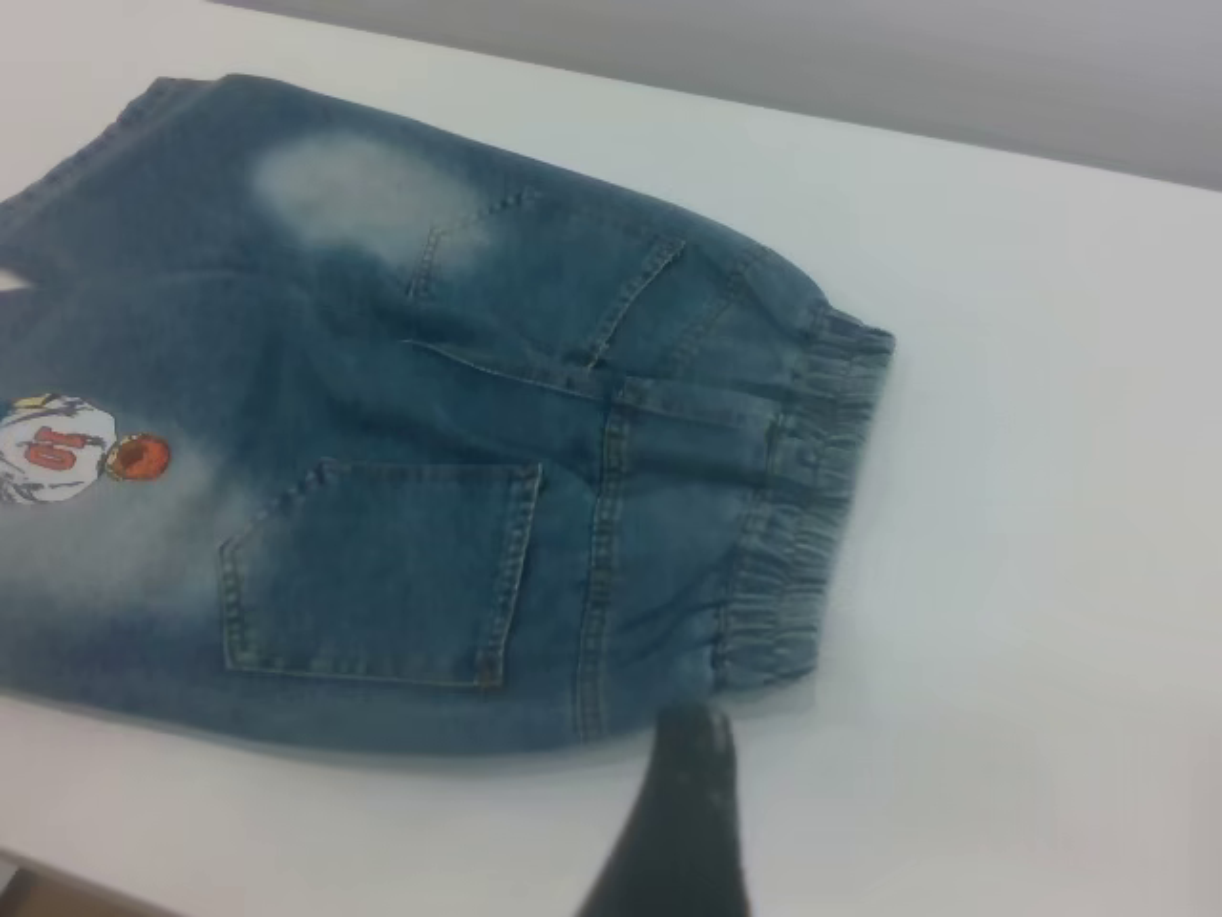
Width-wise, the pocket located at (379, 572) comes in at 128 millimeters.
